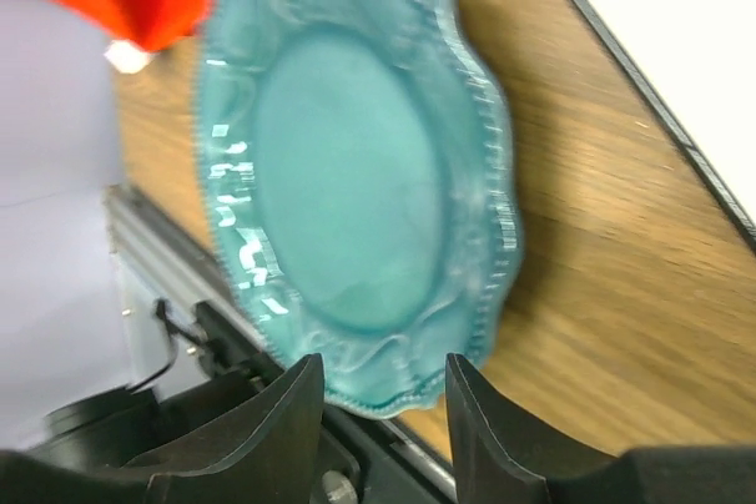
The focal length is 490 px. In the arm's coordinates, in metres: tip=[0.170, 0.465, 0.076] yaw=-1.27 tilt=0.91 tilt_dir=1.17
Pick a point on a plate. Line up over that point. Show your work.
Plate: at (353, 125)
Where the gripper would land: (467, 328)
Gap right in the picture: about -0.066 m
Gap up in the picture: about 0.070 m
Picture right, in the arm's axes = (cos(yaw), sin(yaw)) = (cos(-1.27), sin(-1.27)) = (0.296, -0.955)
Picture up, in the arm's axes = (-sin(yaw), cos(yaw)) = (0.955, 0.296)
Move = gap right * picture right + gap up * picture up = -0.066 * (0.296, -0.955) + 0.070 * (0.955, 0.296) = (0.047, 0.084) m
New position = tip + move = (0.170, 0.465) + (0.047, 0.084) = (0.217, 0.549) m
Length of the move = sqrt(0.047^2 + 0.084^2) = 0.096 m
Lined up before moving (within 0.02 m)? 0.096 >= 0.02, so no
